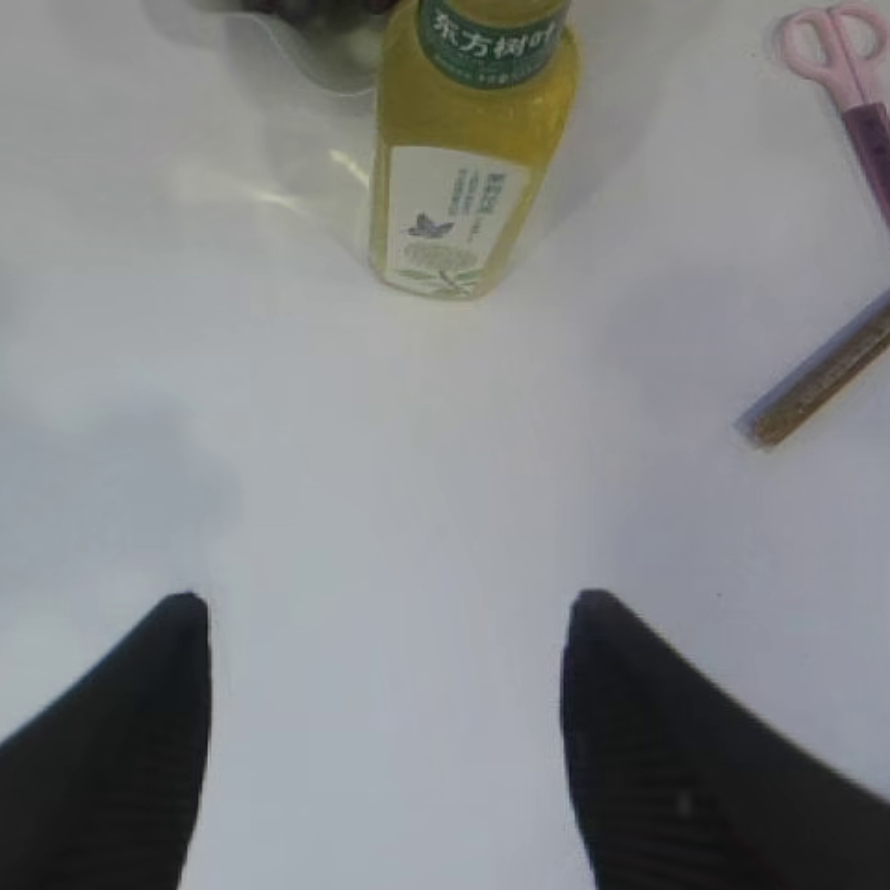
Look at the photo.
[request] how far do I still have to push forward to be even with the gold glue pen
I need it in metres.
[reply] 0.280 metres.
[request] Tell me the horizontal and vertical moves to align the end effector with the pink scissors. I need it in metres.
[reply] Right 0.218 metres; up 0.068 metres.
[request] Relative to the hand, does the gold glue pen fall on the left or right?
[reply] Right.
